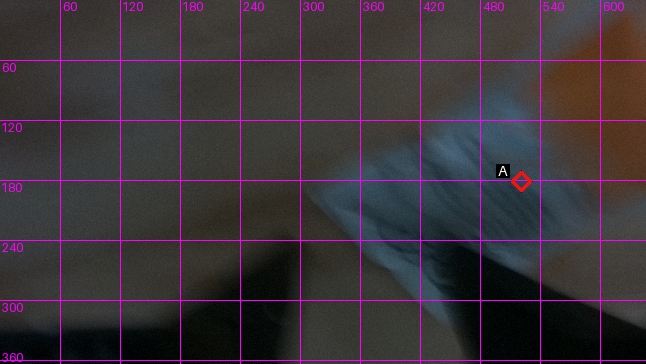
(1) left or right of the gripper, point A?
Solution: right
